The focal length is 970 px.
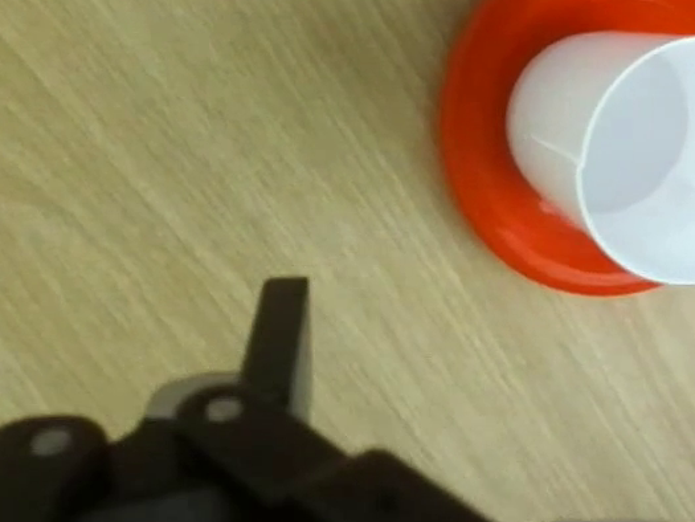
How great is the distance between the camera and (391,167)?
0.351m

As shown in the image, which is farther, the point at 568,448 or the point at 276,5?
the point at 568,448

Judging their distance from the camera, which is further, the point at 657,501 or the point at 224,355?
the point at 657,501

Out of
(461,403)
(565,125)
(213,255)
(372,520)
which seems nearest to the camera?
(372,520)

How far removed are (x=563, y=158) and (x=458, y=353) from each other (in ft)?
0.380

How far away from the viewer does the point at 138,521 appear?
4.51 inches

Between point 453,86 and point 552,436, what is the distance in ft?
0.489

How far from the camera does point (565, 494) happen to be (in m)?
0.399

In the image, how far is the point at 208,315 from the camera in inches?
14.19

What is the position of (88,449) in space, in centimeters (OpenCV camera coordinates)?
(-2.8, 2.0, 10.9)

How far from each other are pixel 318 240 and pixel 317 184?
0.021 m

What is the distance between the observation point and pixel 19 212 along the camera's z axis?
0.341 meters

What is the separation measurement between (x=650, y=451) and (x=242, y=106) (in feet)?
0.708

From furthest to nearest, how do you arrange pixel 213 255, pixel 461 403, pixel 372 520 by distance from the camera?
pixel 461 403
pixel 213 255
pixel 372 520

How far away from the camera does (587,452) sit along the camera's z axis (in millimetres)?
394

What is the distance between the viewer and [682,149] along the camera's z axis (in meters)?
0.341

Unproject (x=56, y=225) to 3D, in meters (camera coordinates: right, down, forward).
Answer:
(-0.101, -0.013, 0.344)

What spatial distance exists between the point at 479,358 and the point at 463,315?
0.062 feet

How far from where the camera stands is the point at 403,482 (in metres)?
0.096

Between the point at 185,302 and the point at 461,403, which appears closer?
the point at 185,302

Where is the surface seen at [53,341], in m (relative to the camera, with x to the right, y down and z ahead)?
(-0.105, 0.028, 0.357)

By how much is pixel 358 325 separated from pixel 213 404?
0.251 metres

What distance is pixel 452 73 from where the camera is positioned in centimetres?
33.4
